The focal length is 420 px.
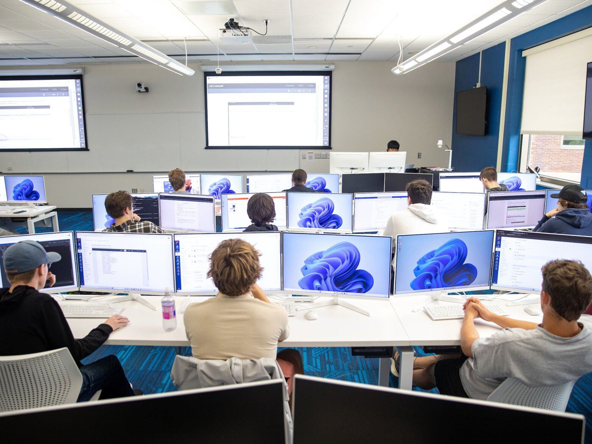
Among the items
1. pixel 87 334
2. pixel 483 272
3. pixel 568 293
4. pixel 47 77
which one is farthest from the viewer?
pixel 47 77

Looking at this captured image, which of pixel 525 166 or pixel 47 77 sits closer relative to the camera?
pixel 525 166

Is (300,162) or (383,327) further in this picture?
(300,162)

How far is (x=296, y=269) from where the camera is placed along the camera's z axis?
2420 mm

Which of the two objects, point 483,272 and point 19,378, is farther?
point 483,272

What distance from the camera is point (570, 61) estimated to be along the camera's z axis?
16.2ft

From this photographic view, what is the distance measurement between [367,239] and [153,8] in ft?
11.7

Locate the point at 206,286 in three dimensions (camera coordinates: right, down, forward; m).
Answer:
(-0.53, 0.38, 2.46)

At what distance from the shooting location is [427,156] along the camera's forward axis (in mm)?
8307

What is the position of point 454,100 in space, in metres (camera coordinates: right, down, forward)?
(3.04, -2.32, 8.07)

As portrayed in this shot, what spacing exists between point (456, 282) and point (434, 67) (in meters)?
6.62

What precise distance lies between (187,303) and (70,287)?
69 centimetres

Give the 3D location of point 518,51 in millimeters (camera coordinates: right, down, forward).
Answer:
(3095, -2363, 5867)

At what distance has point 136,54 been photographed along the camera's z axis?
4570mm

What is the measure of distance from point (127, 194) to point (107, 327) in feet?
3.77

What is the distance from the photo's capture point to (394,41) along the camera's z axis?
5996 millimetres

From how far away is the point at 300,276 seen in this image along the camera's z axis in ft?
7.96

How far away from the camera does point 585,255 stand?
2.30m

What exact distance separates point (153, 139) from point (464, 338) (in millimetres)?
7474

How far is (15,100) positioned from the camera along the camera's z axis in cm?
802

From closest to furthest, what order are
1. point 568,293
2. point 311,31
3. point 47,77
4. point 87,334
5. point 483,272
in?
point 568,293 → point 87,334 → point 483,272 → point 311,31 → point 47,77

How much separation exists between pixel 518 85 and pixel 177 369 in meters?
6.19

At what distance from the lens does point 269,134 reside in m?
8.09
